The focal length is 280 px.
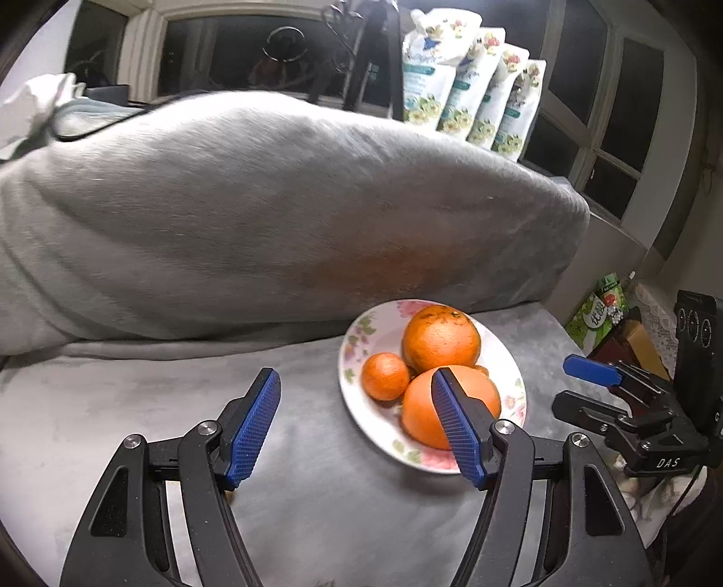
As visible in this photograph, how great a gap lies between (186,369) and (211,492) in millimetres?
188

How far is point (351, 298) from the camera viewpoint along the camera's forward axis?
237 mm

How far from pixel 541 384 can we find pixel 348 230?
282mm

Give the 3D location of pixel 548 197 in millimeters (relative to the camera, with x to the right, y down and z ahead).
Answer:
(224, -121, 251)

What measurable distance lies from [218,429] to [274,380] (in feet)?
0.140

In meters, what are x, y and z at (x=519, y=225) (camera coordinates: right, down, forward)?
(0.180, -0.082, 0.262)

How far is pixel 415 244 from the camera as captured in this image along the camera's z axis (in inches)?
8.65

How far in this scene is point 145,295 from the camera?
156 mm

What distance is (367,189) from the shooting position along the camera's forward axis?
0.556 ft

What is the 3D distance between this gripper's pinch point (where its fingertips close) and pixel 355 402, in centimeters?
7.1

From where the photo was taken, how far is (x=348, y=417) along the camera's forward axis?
0.206 m

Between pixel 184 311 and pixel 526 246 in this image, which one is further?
pixel 526 246

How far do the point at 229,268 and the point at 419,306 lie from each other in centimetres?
18.9

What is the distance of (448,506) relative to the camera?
0.159 m

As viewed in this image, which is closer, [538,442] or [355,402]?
[538,442]

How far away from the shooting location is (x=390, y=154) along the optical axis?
165 millimetres

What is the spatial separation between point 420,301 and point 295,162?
192 mm

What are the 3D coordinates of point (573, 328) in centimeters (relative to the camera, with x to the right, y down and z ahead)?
(61.5, 8.1, 60.9)

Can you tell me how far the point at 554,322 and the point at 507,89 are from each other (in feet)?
1.260

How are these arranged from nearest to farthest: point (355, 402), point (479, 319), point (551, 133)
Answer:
point (355, 402) < point (479, 319) < point (551, 133)

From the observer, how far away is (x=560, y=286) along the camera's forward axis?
455mm

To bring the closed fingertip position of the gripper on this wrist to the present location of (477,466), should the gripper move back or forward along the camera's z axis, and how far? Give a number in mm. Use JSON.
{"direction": "back", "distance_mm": 66}

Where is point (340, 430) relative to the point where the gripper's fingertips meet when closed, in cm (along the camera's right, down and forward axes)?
(-1.2, 6.5, 6.7)

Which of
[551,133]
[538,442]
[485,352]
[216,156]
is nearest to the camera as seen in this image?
[538,442]

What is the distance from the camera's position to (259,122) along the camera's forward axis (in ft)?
0.422

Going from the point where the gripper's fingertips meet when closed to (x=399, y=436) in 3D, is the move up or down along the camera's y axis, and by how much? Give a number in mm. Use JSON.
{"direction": "down", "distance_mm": 64}
